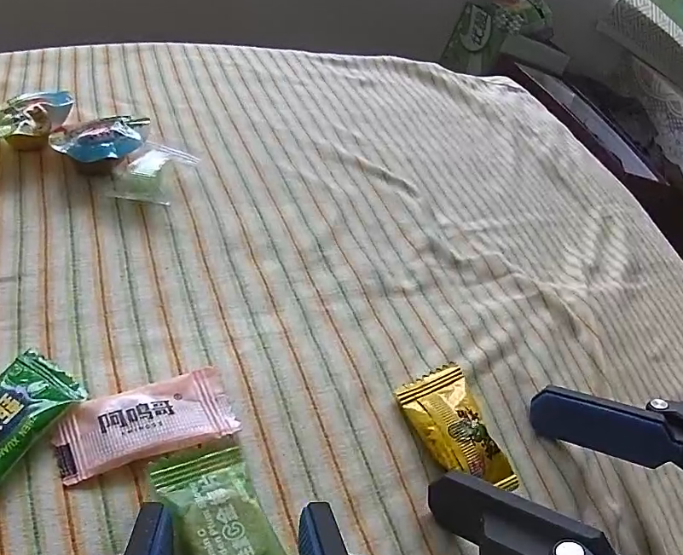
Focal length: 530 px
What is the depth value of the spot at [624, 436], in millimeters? 154 mm from the camera.
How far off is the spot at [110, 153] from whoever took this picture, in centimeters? I'd say 18.3 cm.
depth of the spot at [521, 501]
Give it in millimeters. Roughly 120 mm.
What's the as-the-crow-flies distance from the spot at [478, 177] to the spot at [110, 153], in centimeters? Best guess: 20.5 cm.
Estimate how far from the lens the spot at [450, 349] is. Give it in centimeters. Estimated at 19.0 cm.
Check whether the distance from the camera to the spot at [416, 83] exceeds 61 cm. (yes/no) no
